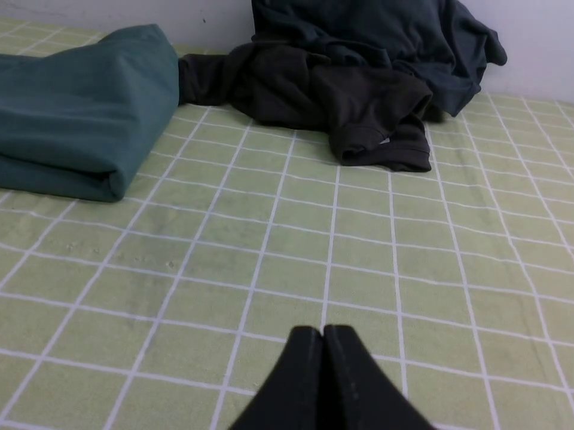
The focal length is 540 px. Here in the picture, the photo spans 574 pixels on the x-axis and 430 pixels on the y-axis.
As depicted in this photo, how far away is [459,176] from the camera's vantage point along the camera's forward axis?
0.515 m

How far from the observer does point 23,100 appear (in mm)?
472

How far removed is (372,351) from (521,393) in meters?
0.085

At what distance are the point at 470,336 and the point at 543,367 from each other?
4.4 cm

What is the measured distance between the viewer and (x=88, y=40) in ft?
2.389

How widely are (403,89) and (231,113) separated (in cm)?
18.4

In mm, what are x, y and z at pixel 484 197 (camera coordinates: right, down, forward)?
(178, -15, 485)

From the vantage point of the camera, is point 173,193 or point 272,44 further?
point 272,44

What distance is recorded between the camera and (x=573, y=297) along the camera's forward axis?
1.229ft

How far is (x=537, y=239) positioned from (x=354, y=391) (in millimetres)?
398

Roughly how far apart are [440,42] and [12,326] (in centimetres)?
49.2

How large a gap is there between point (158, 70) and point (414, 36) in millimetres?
269

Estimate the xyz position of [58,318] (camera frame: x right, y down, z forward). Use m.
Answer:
(-0.129, 0.059, 0.313)

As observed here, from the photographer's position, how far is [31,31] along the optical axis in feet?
2.409

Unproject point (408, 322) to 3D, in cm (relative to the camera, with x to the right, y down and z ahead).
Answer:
(7.6, 6.8, 33.7)

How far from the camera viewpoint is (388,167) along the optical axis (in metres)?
0.516

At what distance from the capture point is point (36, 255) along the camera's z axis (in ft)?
1.171

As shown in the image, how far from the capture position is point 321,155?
0.524 metres

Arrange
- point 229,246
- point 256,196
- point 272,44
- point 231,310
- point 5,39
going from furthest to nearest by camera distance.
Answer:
1. point 5,39
2. point 272,44
3. point 256,196
4. point 229,246
5. point 231,310

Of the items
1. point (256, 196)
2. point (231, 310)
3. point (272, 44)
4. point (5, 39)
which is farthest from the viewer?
point (5, 39)

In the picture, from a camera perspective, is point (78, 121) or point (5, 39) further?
point (5, 39)

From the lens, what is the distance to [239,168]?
0.486m

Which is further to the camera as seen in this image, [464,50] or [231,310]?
[464,50]
